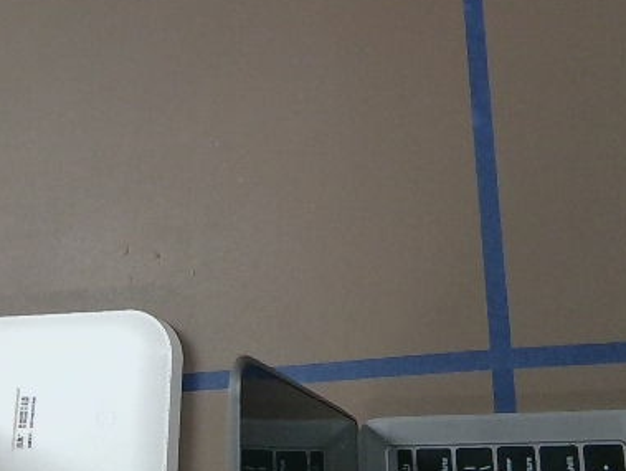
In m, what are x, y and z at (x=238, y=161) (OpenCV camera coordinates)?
(-0.043, -0.043, 0.443)

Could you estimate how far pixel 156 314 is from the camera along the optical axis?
16.83 inches

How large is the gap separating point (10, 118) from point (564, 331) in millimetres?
362

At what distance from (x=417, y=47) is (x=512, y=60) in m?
0.052

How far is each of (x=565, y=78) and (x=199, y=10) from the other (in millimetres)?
221

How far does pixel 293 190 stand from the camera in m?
0.429

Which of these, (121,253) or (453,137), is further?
(121,253)

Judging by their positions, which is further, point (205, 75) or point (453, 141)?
point (205, 75)

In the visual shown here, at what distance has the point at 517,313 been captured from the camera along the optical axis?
14.84 inches

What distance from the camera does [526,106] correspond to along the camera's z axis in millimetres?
408

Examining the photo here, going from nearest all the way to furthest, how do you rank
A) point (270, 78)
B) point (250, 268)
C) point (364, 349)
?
point (364, 349) → point (250, 268) → point (270, 78)

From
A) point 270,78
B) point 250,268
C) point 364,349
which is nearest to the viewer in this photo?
point 364,349

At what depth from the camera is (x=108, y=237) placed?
451mm

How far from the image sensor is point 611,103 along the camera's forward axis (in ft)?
1.302

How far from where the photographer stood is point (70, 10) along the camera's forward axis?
0.510 meters

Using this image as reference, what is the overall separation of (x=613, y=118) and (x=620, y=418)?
5.85 inches

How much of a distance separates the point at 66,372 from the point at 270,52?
0.717 feet

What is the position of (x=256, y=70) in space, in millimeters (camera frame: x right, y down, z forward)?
(-33, -97, 459)

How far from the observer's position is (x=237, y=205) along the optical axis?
17.13 inches

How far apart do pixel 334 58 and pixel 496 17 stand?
90mm

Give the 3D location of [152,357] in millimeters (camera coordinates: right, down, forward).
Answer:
(-86, 65, 404)

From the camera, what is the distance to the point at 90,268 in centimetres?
44.8
